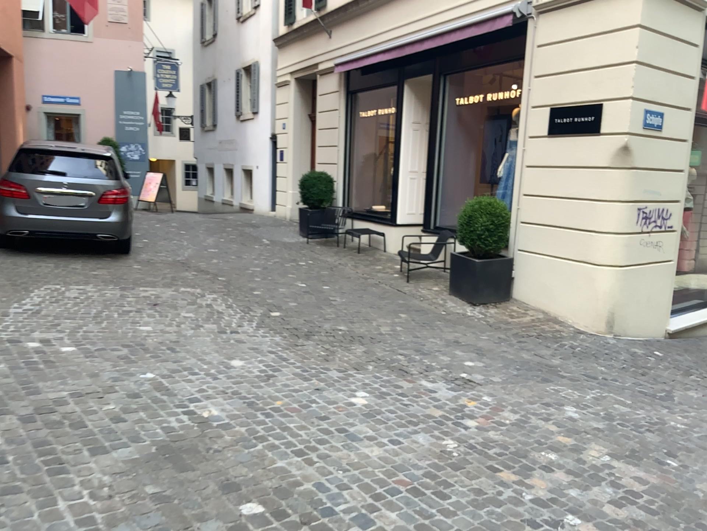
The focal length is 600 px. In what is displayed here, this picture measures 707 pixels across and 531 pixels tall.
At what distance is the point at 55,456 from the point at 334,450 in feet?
4.50

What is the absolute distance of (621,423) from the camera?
4.30 m

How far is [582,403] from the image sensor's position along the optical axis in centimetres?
464

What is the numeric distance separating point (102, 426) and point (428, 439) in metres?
1.84

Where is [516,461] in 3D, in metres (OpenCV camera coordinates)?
(0.97, 1.12, 3.41)

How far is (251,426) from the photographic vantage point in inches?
134

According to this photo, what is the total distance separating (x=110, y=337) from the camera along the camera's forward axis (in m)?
4.85

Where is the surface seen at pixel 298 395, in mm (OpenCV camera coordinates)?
(-332, 872, 4008)

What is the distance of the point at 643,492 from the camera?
128 inches

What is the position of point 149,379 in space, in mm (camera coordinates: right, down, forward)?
(-1323, 753, 3969)

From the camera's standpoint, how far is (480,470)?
324 centimetres

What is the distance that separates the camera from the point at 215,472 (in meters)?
2.81

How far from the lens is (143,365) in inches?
167

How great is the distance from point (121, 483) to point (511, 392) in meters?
3.11

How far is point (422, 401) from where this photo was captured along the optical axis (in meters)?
4.25
